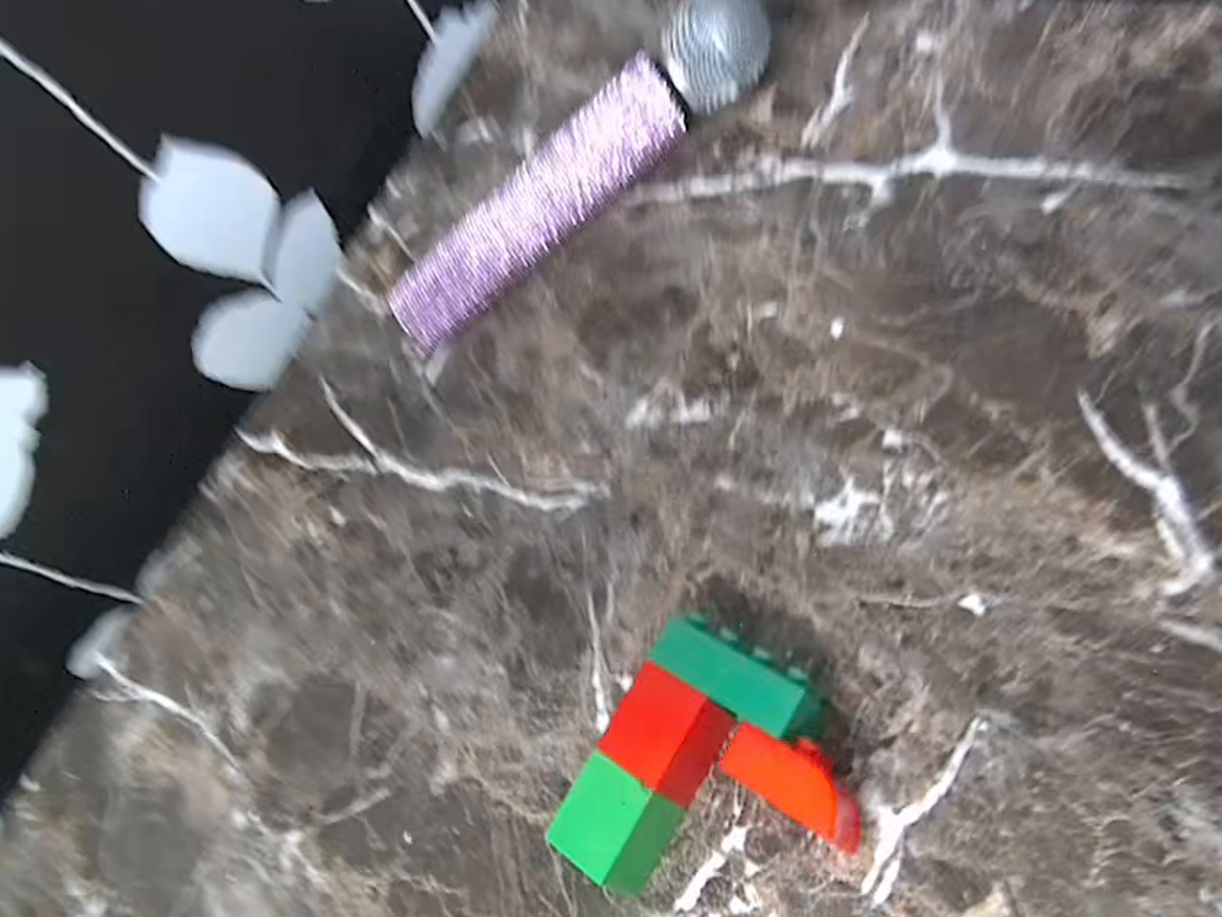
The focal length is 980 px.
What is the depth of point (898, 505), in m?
0.390
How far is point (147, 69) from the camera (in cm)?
58.4
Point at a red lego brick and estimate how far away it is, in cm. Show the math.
Pixel: (666, 737)
Opposite edges: (639, 779), (694, 687)
Apparent size = √((694 - 639)² + (779 - 687)²) = 107 px
True size ≈ 3.9 cm
Distance from the camera = focal length · true size / apparent size = 980 · 3.9 / 107 = 35.7 cm
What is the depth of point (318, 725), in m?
0.509
